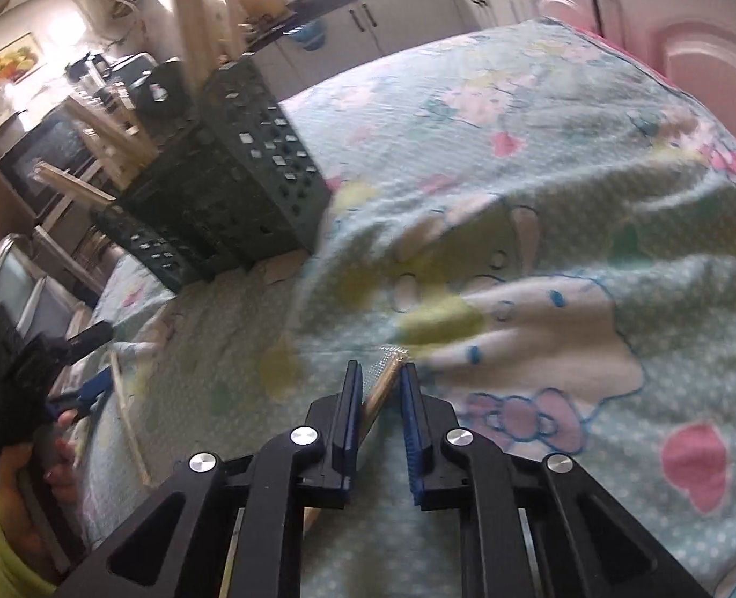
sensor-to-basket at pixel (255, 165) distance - 0.164 meters
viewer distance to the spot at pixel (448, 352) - 0.124 meters
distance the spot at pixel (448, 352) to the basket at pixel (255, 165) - 0.139 meters
